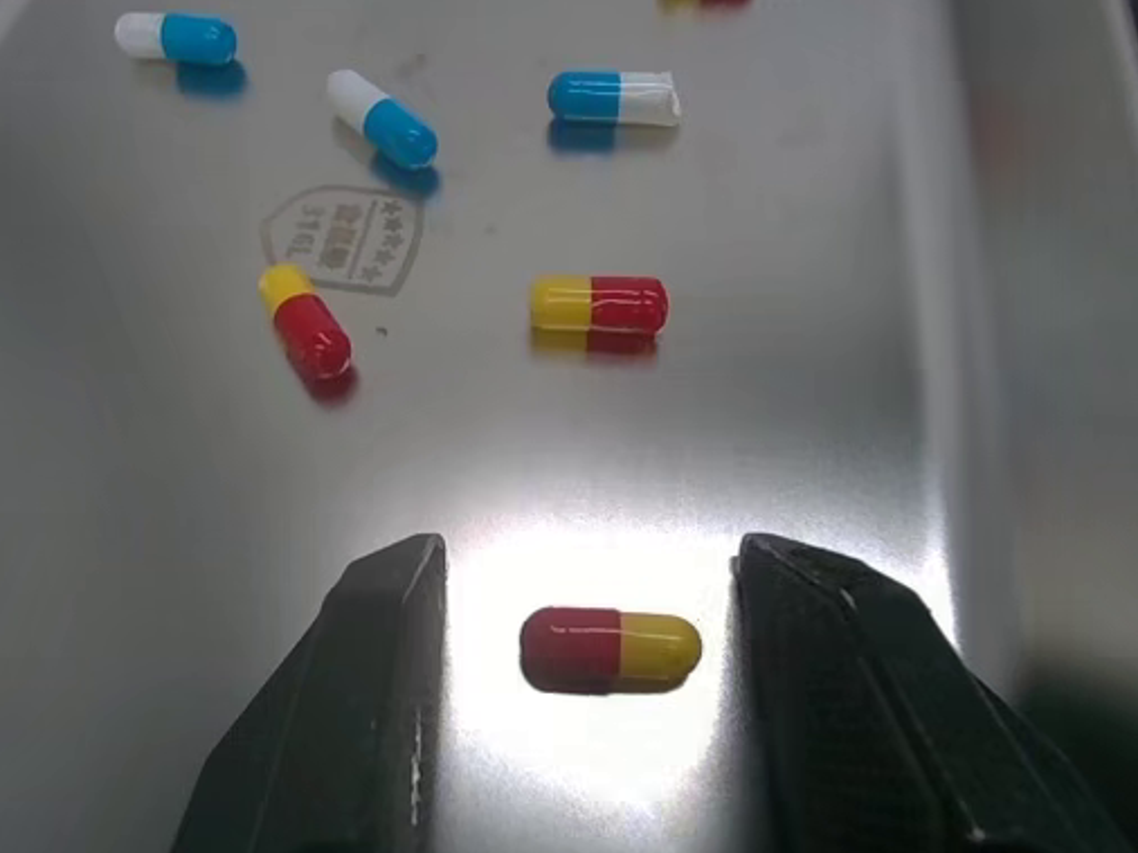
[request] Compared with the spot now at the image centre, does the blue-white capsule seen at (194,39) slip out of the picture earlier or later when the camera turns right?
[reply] earlier
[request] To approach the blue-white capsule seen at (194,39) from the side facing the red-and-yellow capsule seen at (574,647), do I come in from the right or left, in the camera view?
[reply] right
